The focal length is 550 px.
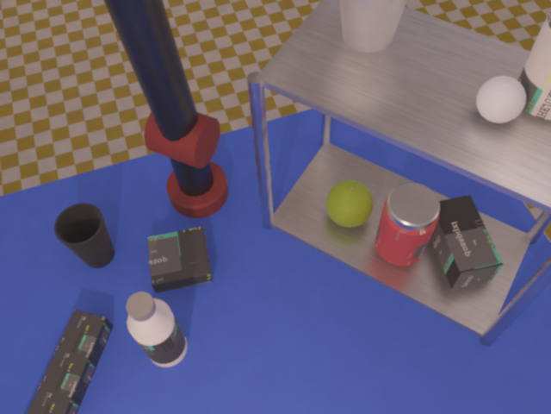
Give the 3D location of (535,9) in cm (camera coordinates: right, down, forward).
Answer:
(91.9, -69.7, 195.6)

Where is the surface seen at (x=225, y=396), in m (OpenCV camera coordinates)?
(-0.064, 0.240, 0.705)

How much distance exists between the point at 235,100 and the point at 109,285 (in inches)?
43.04

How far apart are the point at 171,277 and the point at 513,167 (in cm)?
46.2

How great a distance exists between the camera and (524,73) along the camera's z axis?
20.25 inches

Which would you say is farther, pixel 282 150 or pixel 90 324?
pixel 282 150

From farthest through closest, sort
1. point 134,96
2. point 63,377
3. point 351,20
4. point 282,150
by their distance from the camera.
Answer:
1. point 134,96
2. point 282,150
3. point 63,377
4. point 351,20

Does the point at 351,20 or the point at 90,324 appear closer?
the point at 351,20

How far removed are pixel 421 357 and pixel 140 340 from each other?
358mm

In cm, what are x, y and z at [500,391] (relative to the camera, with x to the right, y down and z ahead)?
(28.3, 23.1, 69.7)

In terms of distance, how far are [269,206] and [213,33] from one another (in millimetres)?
1337

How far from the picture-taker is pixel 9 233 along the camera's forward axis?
0.840 m

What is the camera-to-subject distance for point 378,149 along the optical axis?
35.39 inches

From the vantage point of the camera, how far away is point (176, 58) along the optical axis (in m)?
0.601

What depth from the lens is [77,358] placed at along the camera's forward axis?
0.699 meters

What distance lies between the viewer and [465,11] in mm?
1961

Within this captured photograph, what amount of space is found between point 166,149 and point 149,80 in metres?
0.132

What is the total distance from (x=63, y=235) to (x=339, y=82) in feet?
1.420

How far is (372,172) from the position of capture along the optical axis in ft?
2.841

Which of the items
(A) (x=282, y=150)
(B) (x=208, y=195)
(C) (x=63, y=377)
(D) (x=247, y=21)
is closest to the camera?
(C) (x=63, y=377)

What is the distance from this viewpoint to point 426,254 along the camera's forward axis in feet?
2.590

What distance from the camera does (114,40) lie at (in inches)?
76.55
